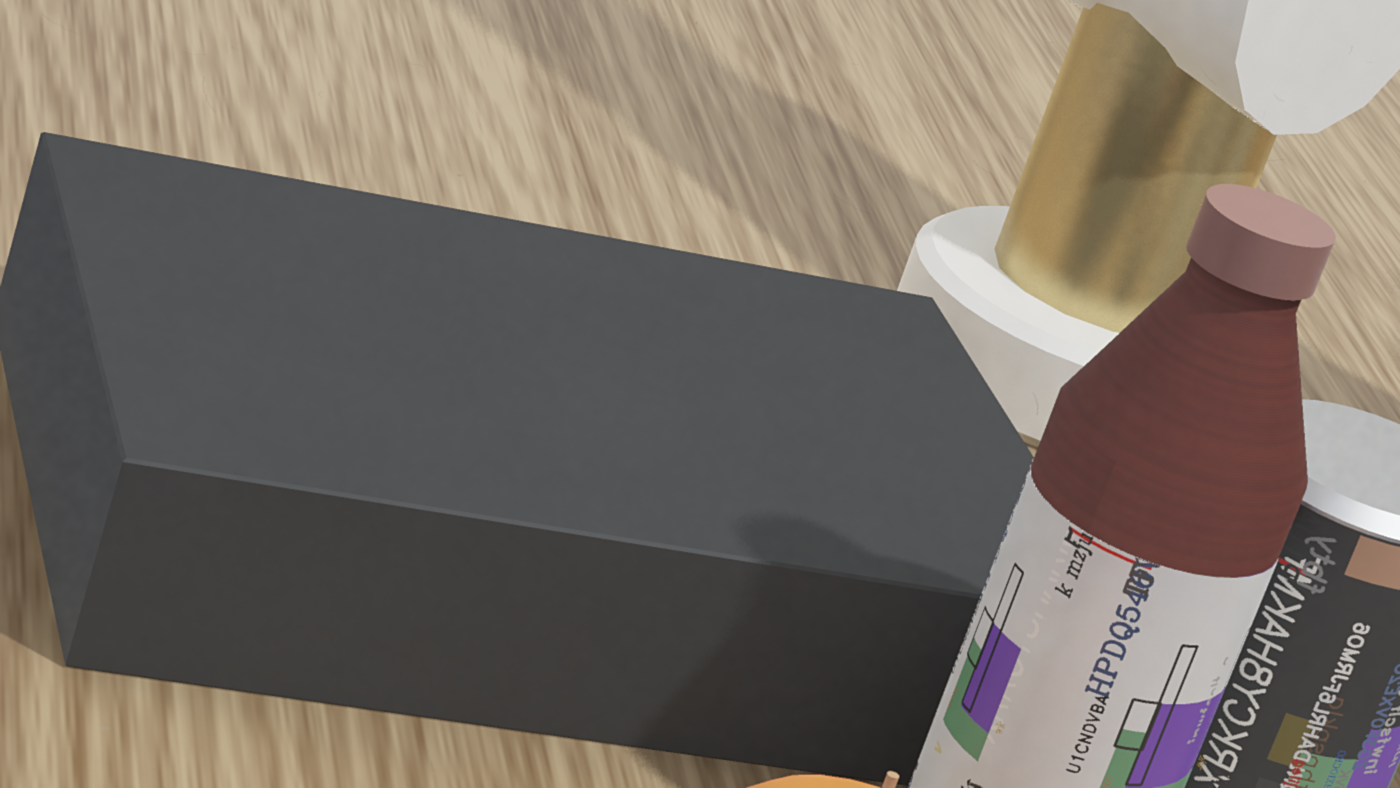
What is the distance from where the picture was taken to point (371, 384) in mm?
1015

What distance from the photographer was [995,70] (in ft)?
5.116

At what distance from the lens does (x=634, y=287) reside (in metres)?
1.119

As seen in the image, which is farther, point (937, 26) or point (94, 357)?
point (937, 26)

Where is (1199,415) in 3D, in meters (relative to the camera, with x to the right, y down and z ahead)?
(0.109, 0.005, 0.915)

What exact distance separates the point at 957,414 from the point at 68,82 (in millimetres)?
324

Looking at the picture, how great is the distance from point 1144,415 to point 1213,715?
0.083m

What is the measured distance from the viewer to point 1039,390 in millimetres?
1241

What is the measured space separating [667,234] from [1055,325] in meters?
0.137

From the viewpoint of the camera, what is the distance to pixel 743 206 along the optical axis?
4.446ft

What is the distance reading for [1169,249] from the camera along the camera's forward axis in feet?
4.093

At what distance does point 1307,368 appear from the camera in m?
1.380

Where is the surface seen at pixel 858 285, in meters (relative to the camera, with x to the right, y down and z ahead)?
(0.044, -0.030, 1.170)

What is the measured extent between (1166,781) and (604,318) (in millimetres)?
220

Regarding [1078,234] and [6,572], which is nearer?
[6,572]

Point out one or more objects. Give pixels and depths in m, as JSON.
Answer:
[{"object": "box", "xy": [493, 466], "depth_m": 0.995}]

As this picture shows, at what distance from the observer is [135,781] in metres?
0.927

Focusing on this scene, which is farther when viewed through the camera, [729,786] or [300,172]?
[300,172]
